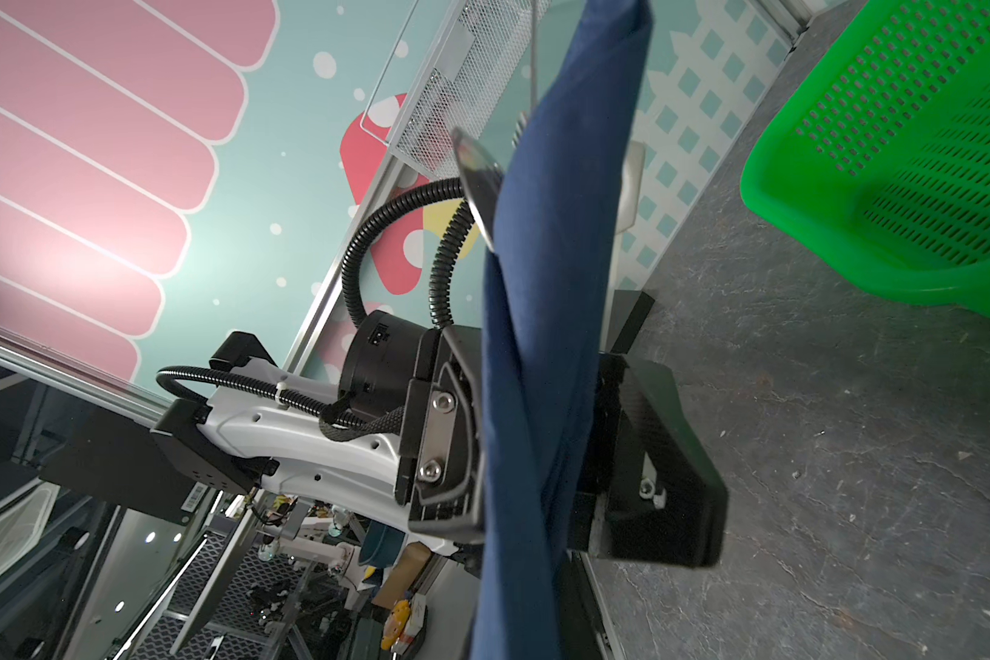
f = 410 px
**Question:** How much more forward travel do the fingers need to be level with the green basket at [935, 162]? Roughly is fine. Tell me briefly.
**Answer:** The green basket is 28 cm ahead.

**Question:** Find the left/right offset of the green basket relative to the tips of the gripper. Roughly is fine. Tell me briefly.
**Answer:** 32 cm right or so.

**Question:** How much up or down, in tool terms, separates the jaws' aim from the green basket? Roughly is fine. Tell me briefly.
**Answer:** 7 cm up.

